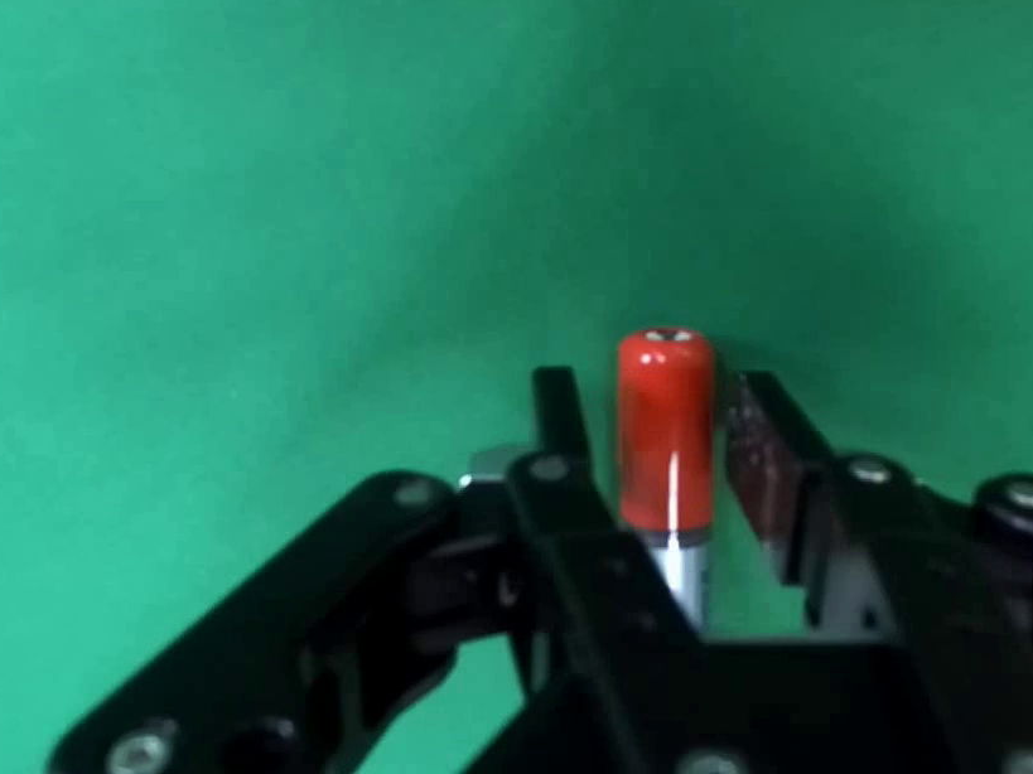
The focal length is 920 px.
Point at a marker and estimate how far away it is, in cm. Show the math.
Pixel: (666, 435)
Edges: (619, 477), (712, 479)
Size in the image = sqrt((712 - 619)^2 + (479 - 477)^2) = 93 px
Real size: about 1.7 cm
Distance from the camera = focal length * real size / size in the image = 920 * 1.7 / 93 = 16.8 cm
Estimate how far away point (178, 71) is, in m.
0.177
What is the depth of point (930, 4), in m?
0.165
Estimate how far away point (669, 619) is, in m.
0.090
